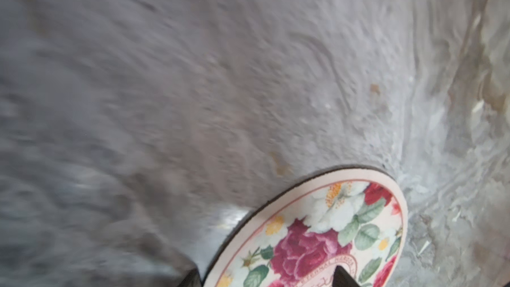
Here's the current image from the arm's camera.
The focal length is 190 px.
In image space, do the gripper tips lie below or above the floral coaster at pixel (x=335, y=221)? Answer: below
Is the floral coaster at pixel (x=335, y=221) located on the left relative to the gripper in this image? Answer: no
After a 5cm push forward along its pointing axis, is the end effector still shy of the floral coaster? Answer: no
